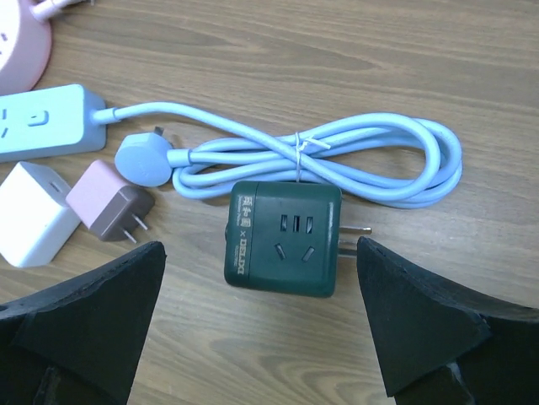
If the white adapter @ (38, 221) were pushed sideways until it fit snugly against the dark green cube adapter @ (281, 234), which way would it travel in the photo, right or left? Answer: Right
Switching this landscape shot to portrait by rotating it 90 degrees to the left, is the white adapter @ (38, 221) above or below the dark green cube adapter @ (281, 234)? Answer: Below
